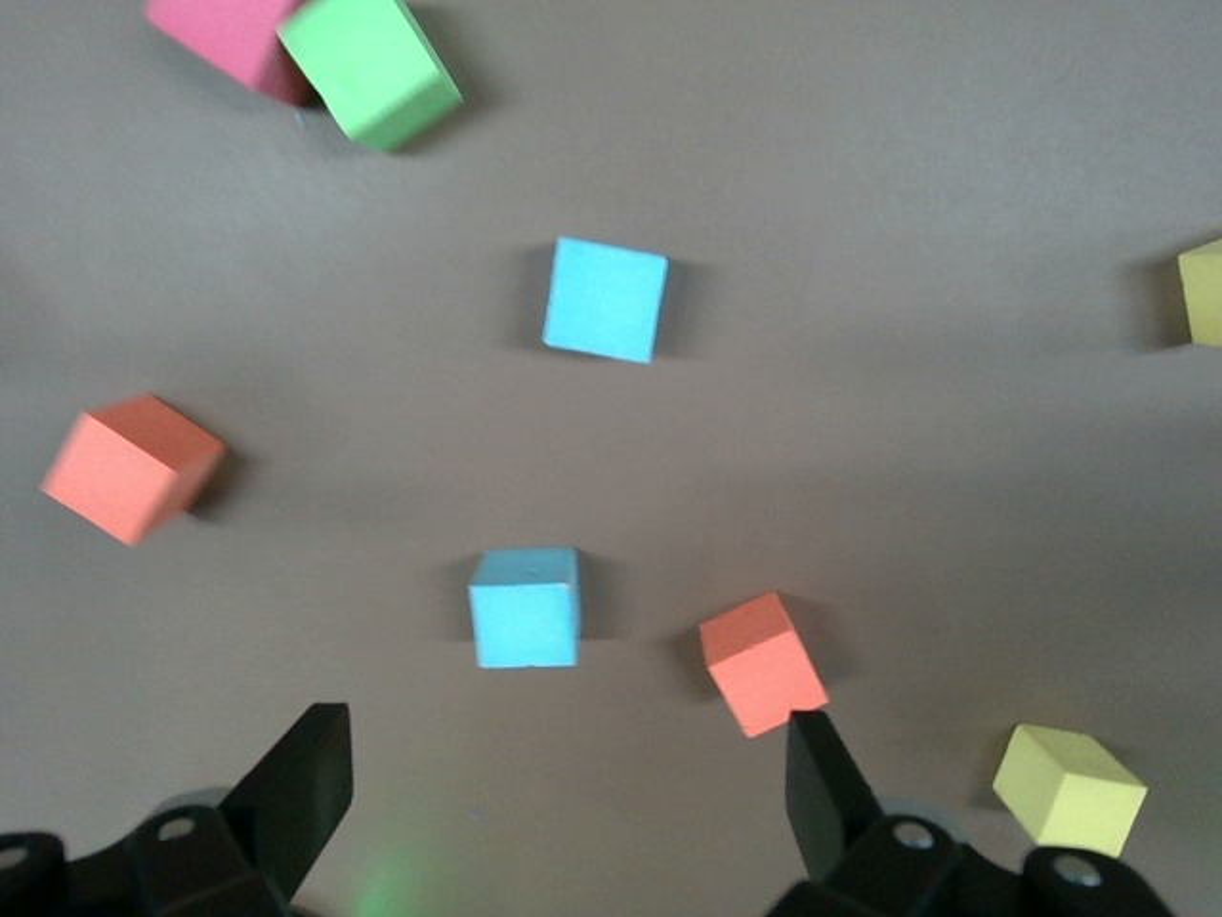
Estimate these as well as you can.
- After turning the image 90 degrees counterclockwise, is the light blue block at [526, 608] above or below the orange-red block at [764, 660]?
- Below.
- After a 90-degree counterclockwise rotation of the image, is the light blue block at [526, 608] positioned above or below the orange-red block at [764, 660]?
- Below.
